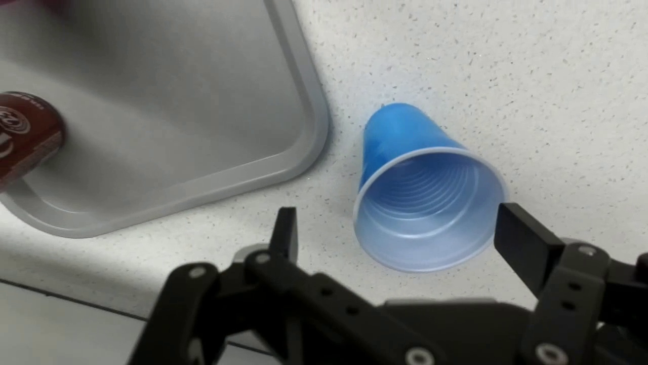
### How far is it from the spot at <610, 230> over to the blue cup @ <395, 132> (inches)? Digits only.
11.6

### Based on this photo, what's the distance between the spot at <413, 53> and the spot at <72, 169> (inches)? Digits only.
12.2

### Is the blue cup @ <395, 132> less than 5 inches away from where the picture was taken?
no

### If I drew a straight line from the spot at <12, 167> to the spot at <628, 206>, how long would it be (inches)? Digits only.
20.6

